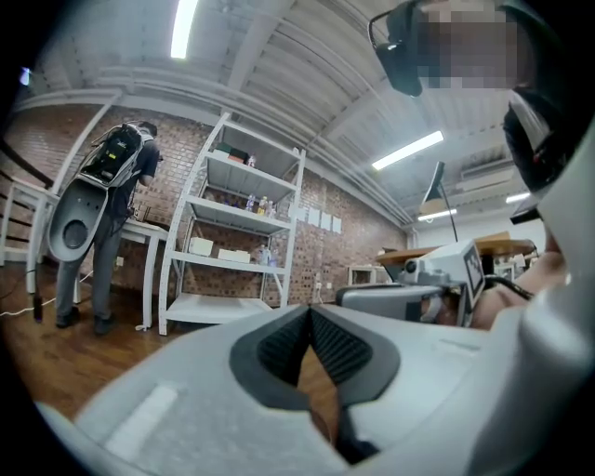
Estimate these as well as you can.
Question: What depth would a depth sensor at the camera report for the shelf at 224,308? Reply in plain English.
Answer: Roughly 106 centimeters.

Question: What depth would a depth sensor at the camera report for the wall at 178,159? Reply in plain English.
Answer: Roughly 125 centimeters.

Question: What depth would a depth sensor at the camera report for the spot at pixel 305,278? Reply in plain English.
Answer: Roughly 201 centimeters.

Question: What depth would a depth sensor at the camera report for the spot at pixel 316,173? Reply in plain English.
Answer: Roughly 245 centimeters.

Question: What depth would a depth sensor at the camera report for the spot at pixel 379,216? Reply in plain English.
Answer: Roughly 354 centimeters.

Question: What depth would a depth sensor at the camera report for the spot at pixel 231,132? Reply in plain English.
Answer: Roughly 116 centimeters.

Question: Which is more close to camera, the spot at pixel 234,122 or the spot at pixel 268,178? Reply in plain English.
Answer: That's the spot at pixel 268,178.

